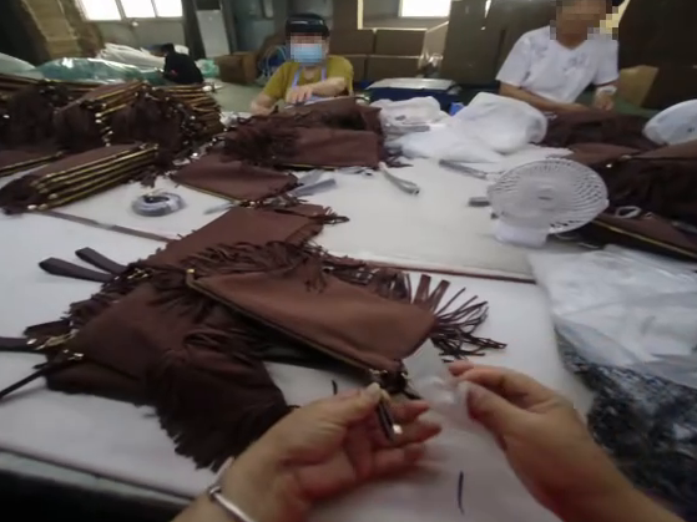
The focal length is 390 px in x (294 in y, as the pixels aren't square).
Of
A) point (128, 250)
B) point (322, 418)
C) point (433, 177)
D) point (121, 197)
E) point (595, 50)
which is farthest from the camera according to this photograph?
point (595, 50)

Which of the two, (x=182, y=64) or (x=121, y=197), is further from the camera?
(x=182, y=64)

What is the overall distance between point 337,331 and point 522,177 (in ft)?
1.497

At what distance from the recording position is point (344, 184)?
3.022 feet

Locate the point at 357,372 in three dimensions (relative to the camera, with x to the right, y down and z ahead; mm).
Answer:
(8, 167, 473)

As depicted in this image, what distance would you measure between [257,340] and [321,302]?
0.309ft

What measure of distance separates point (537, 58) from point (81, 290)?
1.792 metres

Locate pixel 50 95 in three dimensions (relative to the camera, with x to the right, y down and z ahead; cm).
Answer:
(-99.6, -73.0, 115.0)

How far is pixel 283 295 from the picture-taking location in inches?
19.63

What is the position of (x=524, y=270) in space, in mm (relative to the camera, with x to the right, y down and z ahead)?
(280, 17, 644)

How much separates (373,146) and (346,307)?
0.741 meters

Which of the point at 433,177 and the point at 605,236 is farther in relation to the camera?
the point at 433,177

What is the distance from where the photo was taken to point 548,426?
1.006ft

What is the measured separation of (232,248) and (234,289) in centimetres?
13.3

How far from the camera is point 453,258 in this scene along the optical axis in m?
0.673

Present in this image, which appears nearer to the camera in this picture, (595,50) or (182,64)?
(595,50)

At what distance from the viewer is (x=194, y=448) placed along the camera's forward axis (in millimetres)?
393

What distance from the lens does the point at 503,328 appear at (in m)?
0.541

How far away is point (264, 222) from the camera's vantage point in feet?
2.335

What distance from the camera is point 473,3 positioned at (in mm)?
5095

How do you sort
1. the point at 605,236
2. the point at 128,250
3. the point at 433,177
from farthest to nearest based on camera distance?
the point at 433,177, the point at 605,236, the point at 128,250

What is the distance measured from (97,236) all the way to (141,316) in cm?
35.5

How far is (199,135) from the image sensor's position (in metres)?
1.131
